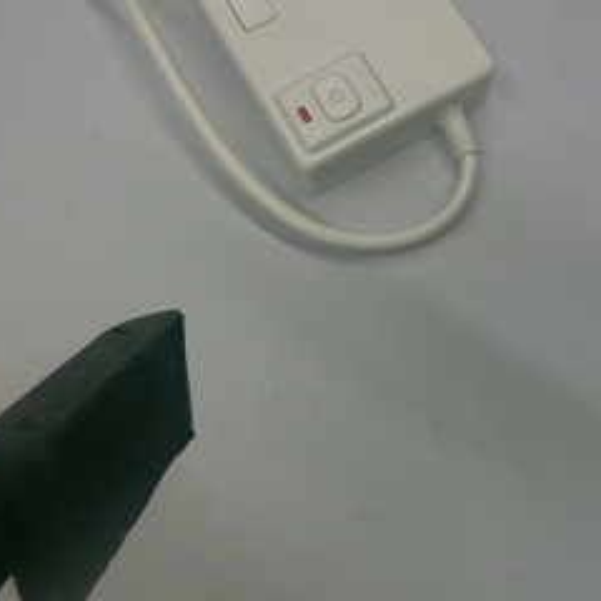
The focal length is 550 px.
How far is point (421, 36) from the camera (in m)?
0.209
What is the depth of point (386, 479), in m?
0.199
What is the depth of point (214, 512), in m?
0.198
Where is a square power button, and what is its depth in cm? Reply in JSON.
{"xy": [336, 98], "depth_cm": 20.1}
